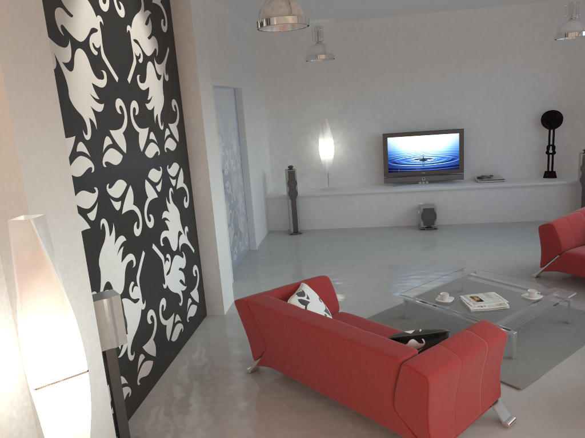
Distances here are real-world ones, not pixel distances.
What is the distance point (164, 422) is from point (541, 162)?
7.69 metres

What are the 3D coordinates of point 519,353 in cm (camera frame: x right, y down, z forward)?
(189, 113, 422)

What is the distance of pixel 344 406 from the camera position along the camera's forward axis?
12.1 ft

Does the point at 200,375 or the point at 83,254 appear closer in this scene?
the point at 83,254

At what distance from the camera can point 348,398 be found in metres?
3.34

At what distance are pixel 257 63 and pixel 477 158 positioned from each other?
13.7ft

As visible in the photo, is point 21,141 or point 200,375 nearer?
point 21,141

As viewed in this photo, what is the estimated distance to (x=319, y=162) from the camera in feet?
30.5

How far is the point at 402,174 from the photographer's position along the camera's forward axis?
29.2 ft

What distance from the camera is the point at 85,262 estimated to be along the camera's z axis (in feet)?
9.44

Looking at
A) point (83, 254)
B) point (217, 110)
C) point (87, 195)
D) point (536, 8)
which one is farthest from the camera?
point (536, 8)

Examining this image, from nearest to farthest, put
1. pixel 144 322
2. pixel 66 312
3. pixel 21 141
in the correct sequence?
pixel 66 312, pixel 21 141, pixel 144 322

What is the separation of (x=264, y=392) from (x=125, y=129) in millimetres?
2287

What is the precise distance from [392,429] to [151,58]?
347 cm

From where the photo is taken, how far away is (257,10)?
23.4 feet

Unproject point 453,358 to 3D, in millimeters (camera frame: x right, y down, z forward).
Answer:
(920, 799, 2899)

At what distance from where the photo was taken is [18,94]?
2.38 metres

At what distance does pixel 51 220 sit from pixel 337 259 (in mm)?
4949

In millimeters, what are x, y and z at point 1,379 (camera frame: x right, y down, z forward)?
(-1419, 786, 2475)

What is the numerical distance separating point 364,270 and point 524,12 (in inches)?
206

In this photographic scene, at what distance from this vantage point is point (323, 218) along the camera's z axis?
8.91 m

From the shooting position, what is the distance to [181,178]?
16.2 ft
